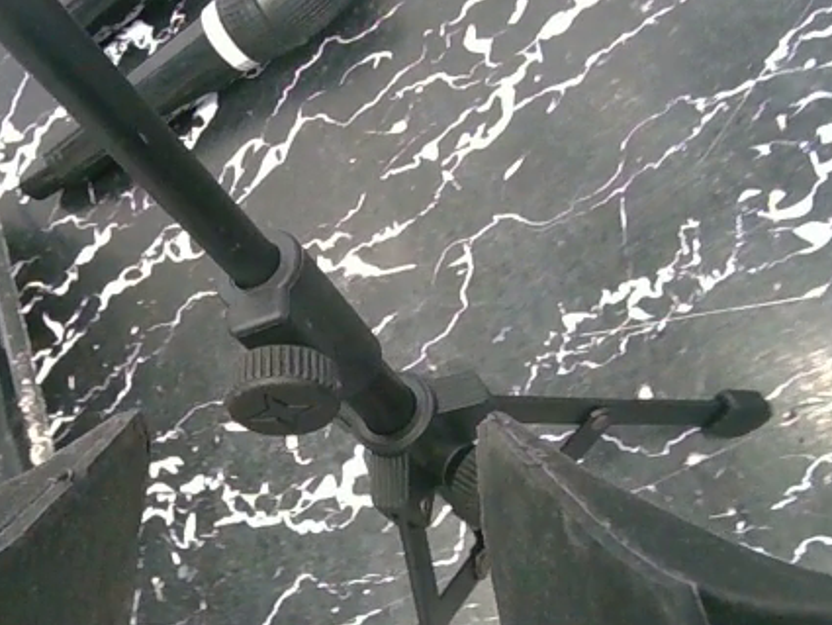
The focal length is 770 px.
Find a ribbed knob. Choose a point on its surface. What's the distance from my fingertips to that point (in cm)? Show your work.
Where the fingertips would meet: pixel (310, 431), depth ≈ 14.9 cm
Ribbed knob: pixel (284, 390), depth ≈ 13.9 cm
Forward = object depth - fingertip depth = 13.9 - 14.9 = -1.0 cm
Right of the fingertips ≈ -0.5 cm
Down from the fingertips ≈ -0.9 cm
Straight-line distance = √(forward² + right² + down²) = √((-1.0)² + (-0.5)² + (-0.9)²) = 1.4 cm
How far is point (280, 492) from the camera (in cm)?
34.3
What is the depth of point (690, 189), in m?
0.270
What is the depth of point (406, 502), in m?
0.188
